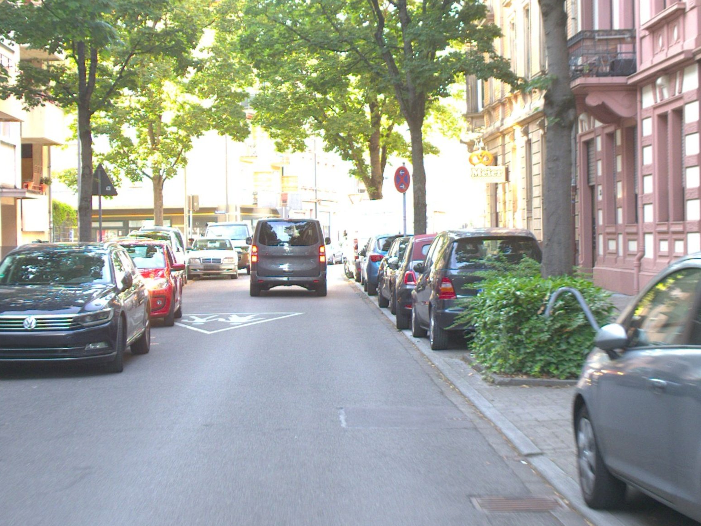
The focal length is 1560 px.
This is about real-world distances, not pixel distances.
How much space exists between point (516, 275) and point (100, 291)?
488cm

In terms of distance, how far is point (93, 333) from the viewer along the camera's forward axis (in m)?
17.2

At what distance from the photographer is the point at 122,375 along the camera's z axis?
17.6 meters

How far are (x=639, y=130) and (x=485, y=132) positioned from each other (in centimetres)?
2329

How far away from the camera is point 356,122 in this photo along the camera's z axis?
50665 mm

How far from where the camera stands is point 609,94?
29.5 m

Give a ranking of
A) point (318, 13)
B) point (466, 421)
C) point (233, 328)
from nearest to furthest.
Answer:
point (466, 421)
point (233, 328)
point (318, 13)

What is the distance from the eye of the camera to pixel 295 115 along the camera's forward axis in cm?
5276

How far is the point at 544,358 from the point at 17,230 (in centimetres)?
3299

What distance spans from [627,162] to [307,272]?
325 inches

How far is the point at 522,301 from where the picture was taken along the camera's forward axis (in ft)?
52.8

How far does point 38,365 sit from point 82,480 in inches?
270

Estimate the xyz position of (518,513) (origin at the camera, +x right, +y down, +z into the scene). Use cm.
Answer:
(100, 148, 928)

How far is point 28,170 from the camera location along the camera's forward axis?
46294 millimetres

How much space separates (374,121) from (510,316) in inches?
1336

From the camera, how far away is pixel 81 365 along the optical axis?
1687 centimetres

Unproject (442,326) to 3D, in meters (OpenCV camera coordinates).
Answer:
(1.20, 0.82, 20.42)

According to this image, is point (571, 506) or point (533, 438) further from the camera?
point (533, 438)

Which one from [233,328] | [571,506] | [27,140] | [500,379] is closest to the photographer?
[571,506]

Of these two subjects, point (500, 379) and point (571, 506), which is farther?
point (500, 379)

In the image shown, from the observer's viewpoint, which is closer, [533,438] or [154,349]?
[533,438]

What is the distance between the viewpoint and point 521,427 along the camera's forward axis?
42.3 feet

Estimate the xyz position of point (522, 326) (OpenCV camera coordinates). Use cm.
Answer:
(176, 65, 1600)
